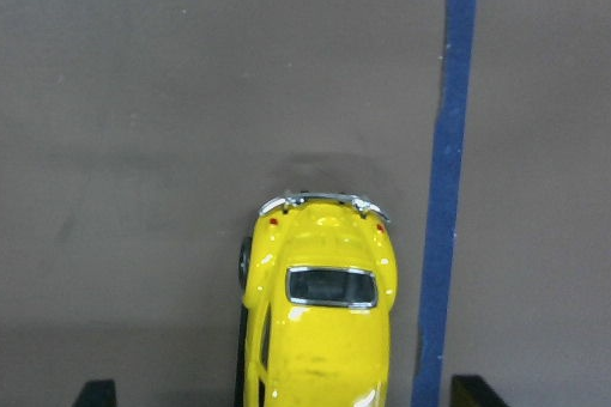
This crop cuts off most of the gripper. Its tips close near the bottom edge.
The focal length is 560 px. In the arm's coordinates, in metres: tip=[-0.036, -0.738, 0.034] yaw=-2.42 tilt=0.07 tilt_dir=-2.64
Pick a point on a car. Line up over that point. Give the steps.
Car: at (316, 259)
Where the gripper would land: (279, 390)
Offset right in the picture ~ 0.011 m
Offset up in the picture ~ 0.038 m
Picture right, in the arm's axes = (cos(yaw), sin(yaw)) = (cos(-2.42), sin(-2.42)) = (-0.751, -0.661)
Picture up, in the arm's axes = (-sin(yaw), cos(yaw)) = (0.661, -0.751)
Move = offset right * picture right + offset up * picture up = 0.011 * (-0.751, -0.661) + 0.038 * (0.661, -0.751) = (0.017, -0.036) m
Target = tip + move = (-0.036, -0.738) + (0.017, -0.036) = (-0.019, -0.774) m
Length of the move = sqrt(0.017**2 + (-0.036)**2) = 0.040 m
Already lined up (within 0.02 m)? 0.040 >= 0.02, so no
